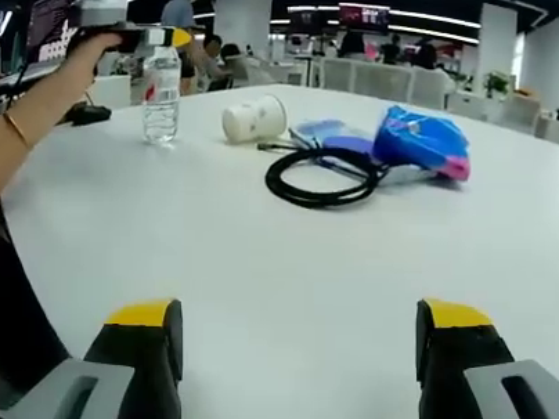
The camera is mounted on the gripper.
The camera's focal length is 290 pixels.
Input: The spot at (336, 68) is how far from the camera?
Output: Somewhere near 2.30 meters.
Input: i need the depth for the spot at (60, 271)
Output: 0.17 meters or so.
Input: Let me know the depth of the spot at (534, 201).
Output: Close to 0.31 meters.
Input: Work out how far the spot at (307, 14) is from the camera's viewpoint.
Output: The depth is 3.29 meters.
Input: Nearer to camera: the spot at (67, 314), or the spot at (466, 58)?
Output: The spot at (67, 314), it seems.
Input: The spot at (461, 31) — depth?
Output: 4.09 meters or so.
